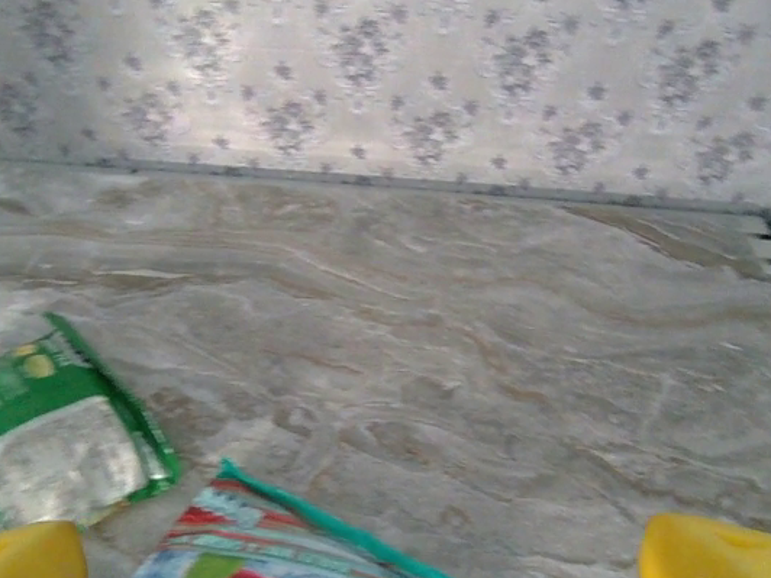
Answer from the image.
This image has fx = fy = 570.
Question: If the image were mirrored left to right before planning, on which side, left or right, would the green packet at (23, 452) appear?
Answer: right

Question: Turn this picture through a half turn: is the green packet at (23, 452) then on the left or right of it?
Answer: right

